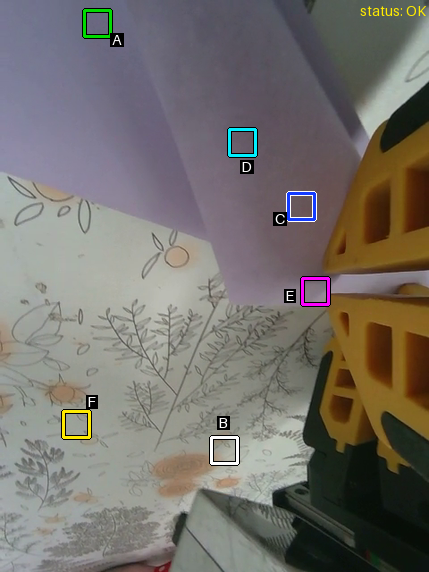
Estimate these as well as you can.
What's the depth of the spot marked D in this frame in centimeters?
Around 7 cm
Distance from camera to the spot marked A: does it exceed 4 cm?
Yep
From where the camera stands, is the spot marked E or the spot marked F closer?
The spot marked E
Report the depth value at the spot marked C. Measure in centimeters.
Around 8 cm
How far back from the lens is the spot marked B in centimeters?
Around 23 cm
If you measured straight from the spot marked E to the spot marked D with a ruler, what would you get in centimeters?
Around 5 cm
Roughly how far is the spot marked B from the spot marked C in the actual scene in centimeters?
Around 20 cm
